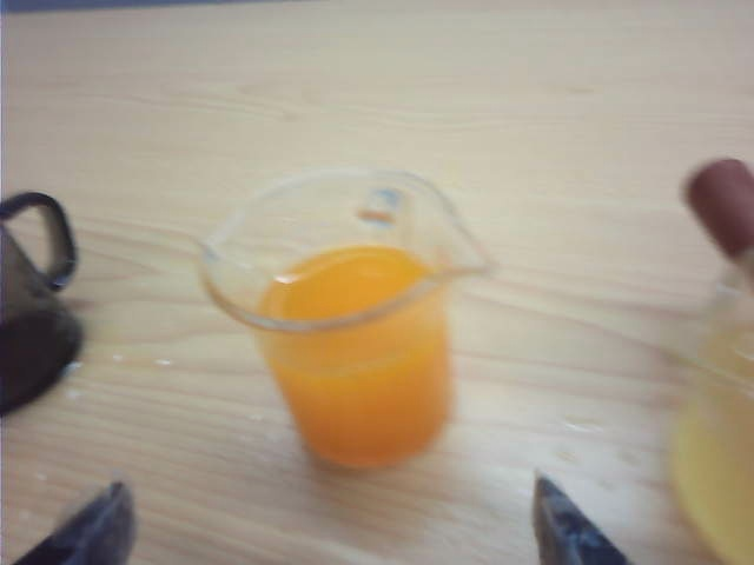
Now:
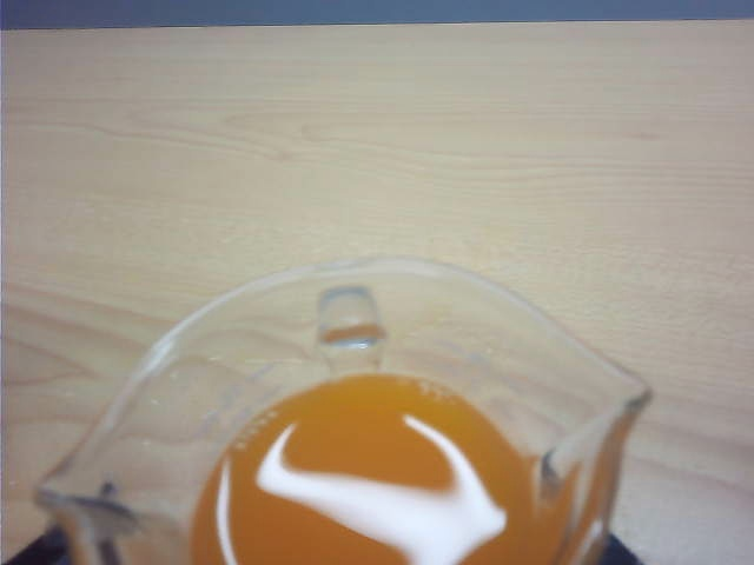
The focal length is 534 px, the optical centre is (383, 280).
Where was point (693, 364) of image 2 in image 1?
[572, 251]
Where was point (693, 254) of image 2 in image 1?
[592, 180]
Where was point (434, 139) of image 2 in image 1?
[410, 100]
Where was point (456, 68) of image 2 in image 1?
[435, 38]
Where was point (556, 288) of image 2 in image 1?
[487, 207]
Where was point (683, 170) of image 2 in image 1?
[603, 118]
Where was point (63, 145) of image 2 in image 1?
[109, 114]
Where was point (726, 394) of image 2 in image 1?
[589, 269]
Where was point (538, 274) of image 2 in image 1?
[476, 198]
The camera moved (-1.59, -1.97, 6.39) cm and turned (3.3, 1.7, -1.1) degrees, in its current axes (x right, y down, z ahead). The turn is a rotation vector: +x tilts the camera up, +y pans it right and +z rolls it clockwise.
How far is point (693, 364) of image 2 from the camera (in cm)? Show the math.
In image 1: (572, 251)
Lens distortion: small
With the camera's turn undone = (572, 251) rotated by (-3.3, -1.7, 1.1) degrees = (554, 285)
Parallax in x = 554 - 693 = -139 px
Pixels from centre = 554 - 383 = 171 px
Depth = (focal length * move right - pixels from centre * move ahead) / parallax = (534 * (-1.59) - 171 * 6.39) / (-139) = (-849.06 - 1092.69) / (-139) = -1941.75 / (-139) = 14.0 cm
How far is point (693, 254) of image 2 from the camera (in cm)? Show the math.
In image 1: (592, 180)
Lens distortion: small
With the camera's turn undone = (592, 180) rotated by (-3.3, -1.7, 1.1) degrees = (574, 216)
Parallax in x = 574 - 693 = -119 px
Pixels from centre = 574 - 383 = 191 px
Depth = (focal length * move right - pixels from centre * move ahead) / parallax = (534 * (-1.59) - 191 * 6.39) / (-119) = (-849.06 - 1220.49) / (-119) = -2069.55 / (-119) = 17.4 cm
